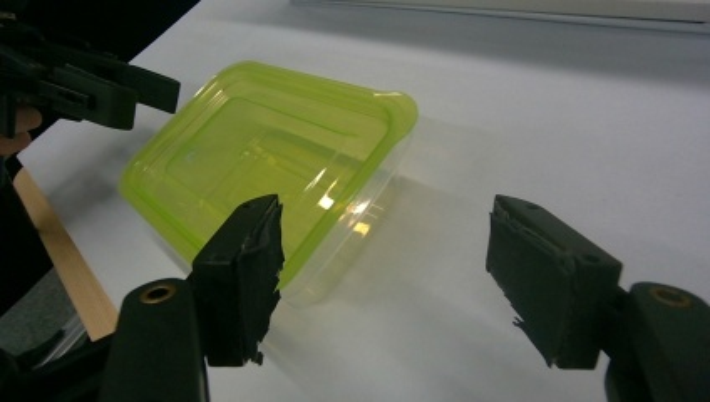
Work out how far the spot at (x=476, y=29) is from the camera's viewpoint.

24.6 cm.

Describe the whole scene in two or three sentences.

A clear plastic container with a translucent yellow-green lid sits on a plain white surface. Two dark, worn gripper jaws reach in from the bottom of the view, and another black gripper-like device is at the upper left with part of a hand beside it. A wooden edge and a grey floor show at the lower left.

Tell me the distance from the viewpoint to the lime-green lid near (x=268, y=158).

23.1 cm.

Need depth of the spot at (x=57, y=258) from the camera.

28.0 cm.

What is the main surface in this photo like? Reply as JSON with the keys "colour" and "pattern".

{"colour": "white", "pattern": "plain"}

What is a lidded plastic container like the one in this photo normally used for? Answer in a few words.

Storing food

For this image, is the camera closer to the spot at (x=216, y=312) or not, when compared with the spot at (x=49, y=166)? (yes/no)

Yes.

